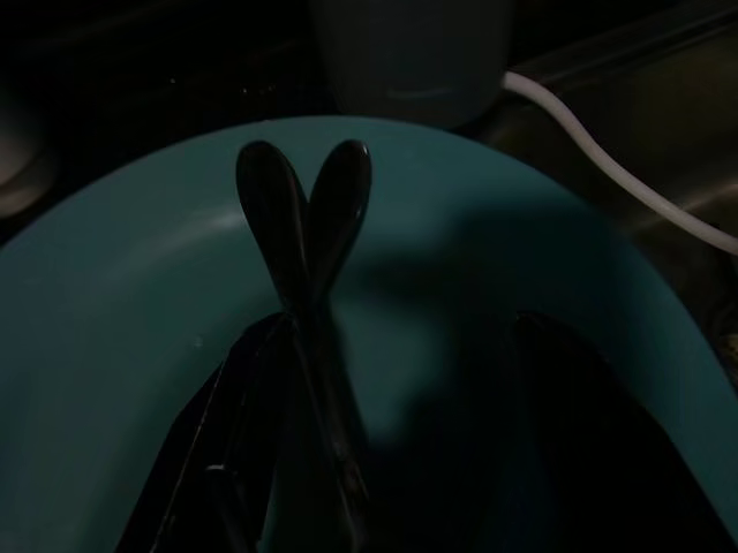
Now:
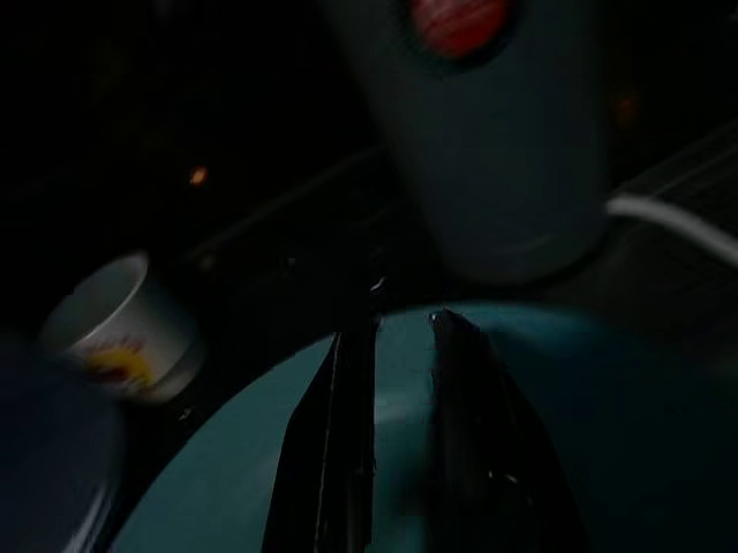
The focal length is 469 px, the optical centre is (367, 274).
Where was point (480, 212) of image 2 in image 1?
[381, 52]
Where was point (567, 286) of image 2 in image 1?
hidden
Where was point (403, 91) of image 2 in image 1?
out of view
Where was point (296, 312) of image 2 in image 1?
[170, 141]
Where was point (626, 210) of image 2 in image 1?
[517, 88]
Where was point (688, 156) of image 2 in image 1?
[579, 50]
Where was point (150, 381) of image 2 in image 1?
out of view
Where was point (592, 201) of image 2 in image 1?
[488, 66]
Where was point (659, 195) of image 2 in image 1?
[546, 83]
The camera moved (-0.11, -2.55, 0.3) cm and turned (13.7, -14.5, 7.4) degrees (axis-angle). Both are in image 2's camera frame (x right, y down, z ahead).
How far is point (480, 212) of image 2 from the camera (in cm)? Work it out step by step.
In image 1: (381, 52)
Lens distortion: small
Without the rotation = (381, 52) rotated by (-13.7, 14.5, -7.4) degrees = (477, 166)
Parallax in y = 166 − 212 = -46 px
Pixels from centre = 166 − 274 = -108 px
Depth = (focal length × move down − pixels from centre × move ahead) / parallax = (469 × (-2.55) − (-108) × 0.3) / (-46) = (-1195.95 − (-32.4)) / (-46) = -1163.55 / (-46) = 25.3 cm
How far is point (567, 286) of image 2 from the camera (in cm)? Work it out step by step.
In image 1: hidden, so can't triangulate
Depth ≈ 29.9 cm
